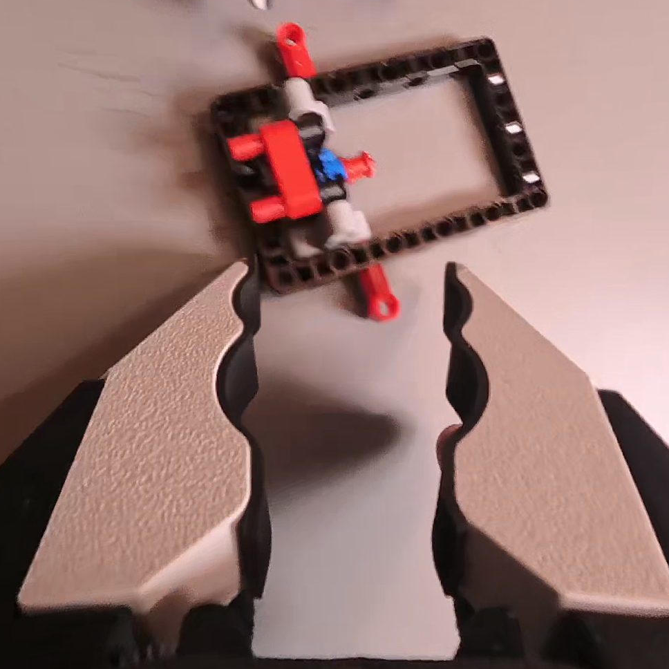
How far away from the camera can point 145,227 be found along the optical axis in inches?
6.09

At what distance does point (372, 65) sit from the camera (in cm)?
15.8

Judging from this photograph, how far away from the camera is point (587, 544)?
6.7cm

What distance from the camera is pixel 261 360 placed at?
0.518ft

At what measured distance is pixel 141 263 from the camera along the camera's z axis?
0.506 feet

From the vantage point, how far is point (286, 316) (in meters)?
0.16
